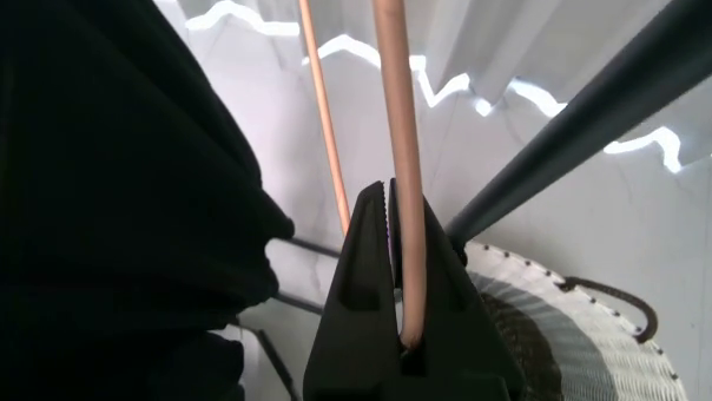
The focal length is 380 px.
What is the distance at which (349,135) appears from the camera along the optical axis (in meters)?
1.17

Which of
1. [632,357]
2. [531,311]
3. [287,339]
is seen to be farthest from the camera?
[287,339]

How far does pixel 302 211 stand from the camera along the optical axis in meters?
1.09

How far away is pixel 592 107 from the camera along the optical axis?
130 millimetres

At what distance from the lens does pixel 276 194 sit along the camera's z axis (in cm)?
110.5

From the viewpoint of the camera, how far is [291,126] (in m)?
1.17

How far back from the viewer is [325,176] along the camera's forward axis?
112.1 cm

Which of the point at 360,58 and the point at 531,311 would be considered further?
the point at 360,58

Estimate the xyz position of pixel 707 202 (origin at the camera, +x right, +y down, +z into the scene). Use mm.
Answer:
(1102, 6, 1177)

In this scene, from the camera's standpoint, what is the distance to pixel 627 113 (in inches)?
4.81

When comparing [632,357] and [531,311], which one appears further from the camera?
[531,311]

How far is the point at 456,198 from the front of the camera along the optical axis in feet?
3.72

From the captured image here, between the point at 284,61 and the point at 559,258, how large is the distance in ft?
3.44

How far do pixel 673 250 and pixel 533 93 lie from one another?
0.64m

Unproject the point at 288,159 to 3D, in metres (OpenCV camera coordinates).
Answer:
(-0.203, -0.121, 1.140)

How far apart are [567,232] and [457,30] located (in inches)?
26.71

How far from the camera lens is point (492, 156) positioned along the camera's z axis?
1.19 metres

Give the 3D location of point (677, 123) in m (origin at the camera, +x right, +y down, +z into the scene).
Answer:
(0.959, -0.231, 1.123)

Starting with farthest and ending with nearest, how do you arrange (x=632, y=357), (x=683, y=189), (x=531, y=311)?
(x=683, y=189)
(x=531, y=311)
(x=632, y=357)

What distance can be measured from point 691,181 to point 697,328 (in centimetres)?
45.5

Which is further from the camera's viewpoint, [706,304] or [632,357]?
[706,304]

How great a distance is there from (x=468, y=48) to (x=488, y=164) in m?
0.35

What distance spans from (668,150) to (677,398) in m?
0.96
